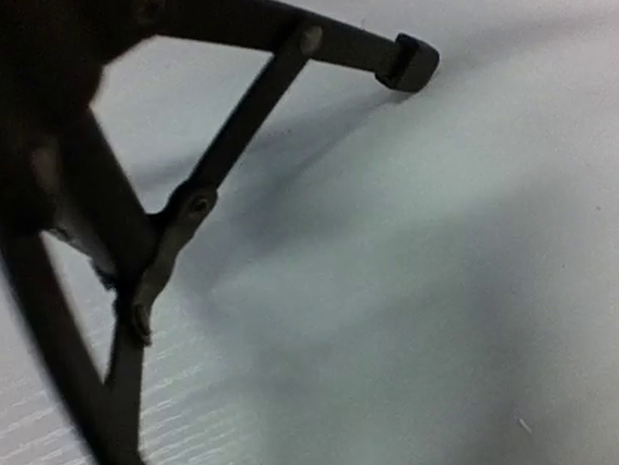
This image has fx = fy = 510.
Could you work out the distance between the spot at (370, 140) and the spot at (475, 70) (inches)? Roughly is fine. ~2 inches
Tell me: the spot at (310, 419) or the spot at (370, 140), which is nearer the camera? The spot at (310, 419), it seems.
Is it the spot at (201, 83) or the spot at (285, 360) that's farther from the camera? It would be the spot at (201, 83).
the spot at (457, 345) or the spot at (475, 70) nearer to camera That's the spot at (457, 345).
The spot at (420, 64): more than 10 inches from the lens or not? No
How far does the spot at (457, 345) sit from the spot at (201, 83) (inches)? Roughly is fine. Just about 4 inches.
